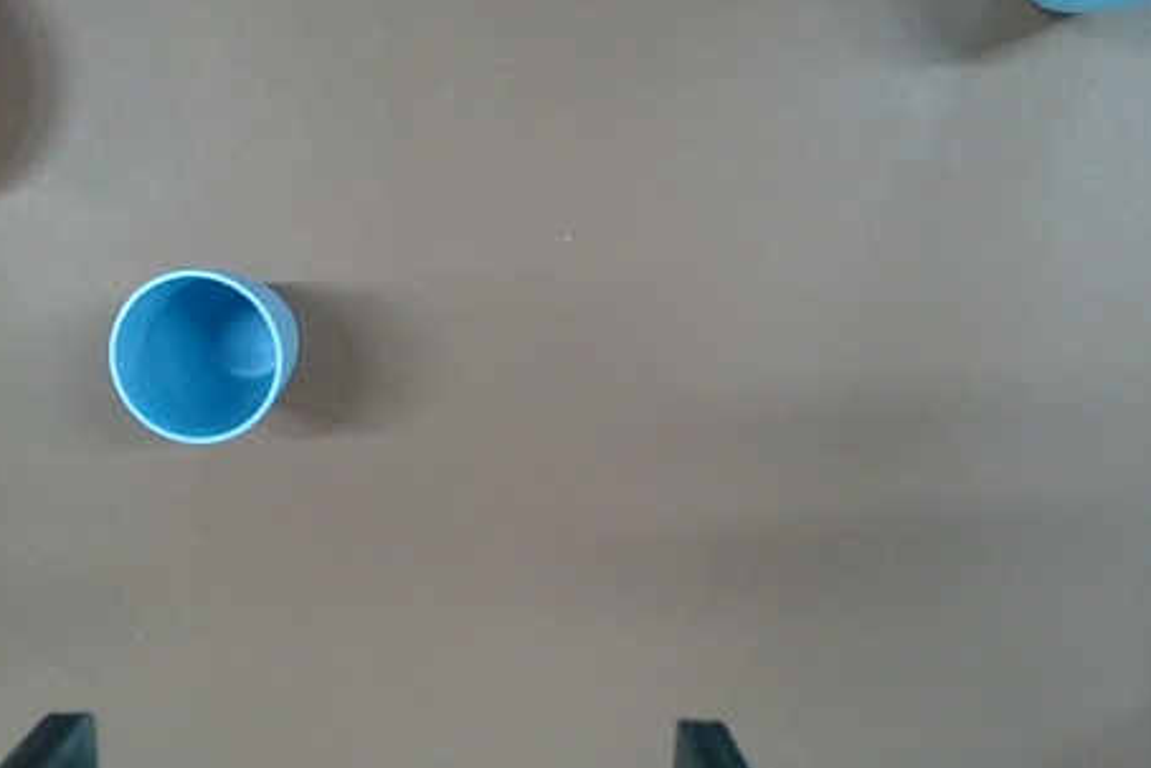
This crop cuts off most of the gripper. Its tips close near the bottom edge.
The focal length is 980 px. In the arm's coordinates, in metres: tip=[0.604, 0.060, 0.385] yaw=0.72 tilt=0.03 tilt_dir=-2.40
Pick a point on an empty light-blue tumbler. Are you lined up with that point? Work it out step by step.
Empty light-blue tumbler: pixel (196, 353)
Going straight down, the gripper lands at: (455, 412)
Offset right in the picture ≈ -0.138 m
Offset up in the picture ≈ 0.037 m
Picture right, in the arm's axes = (cos(yaw), sin(yaw)) = (cos(0.72), sin(0.72)) = (0.752, 0.659)
Picture up, in the arm's axes = (-sin(yaw), cos(yaw)) = (-0.659, 0.752)
Move = offset right × picture right + offset up × picture up = -0.138 × (0.752, 0.659) + 0.037 × (-0.659, 0.752) = (-0.128, -0.063) m
Goal = tip + move = (0.604, 0.060) + (-0.128, -0.063) = (0.476, -0.003) m
Length of the move = √((-0.128)² + (-0.063)²) = 0.143 m
Lined up (within 0.02 m)? 0.143 ≥ 0.02, so no
